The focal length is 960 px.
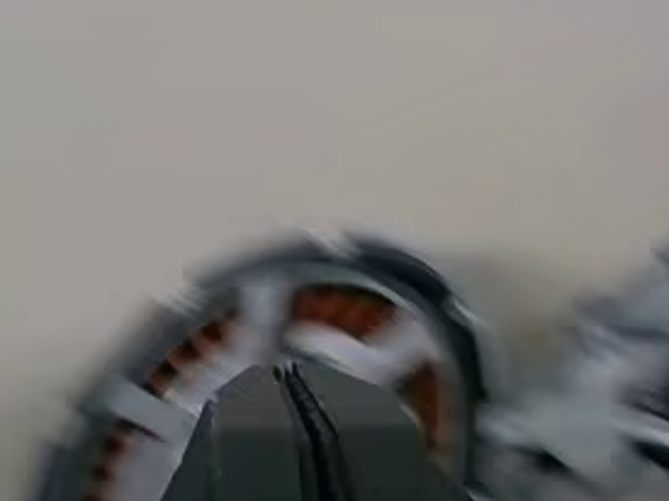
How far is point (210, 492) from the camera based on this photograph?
0.231 ft

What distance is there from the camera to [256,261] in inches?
6.52

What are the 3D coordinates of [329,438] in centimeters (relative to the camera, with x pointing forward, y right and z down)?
(7.7, 0.0, 1.5)

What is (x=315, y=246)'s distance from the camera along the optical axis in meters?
0.166

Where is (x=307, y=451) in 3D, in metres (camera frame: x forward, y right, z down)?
(0.075, -0.002, 0.016)

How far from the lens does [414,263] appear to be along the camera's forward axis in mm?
160

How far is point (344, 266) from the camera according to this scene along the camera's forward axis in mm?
164

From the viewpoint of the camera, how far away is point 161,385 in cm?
16.8

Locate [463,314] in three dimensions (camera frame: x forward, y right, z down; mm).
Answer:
(151, 19, 10)

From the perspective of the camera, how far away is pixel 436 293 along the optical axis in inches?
6.10

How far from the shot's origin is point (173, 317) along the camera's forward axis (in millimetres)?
171

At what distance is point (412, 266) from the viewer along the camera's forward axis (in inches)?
6.28
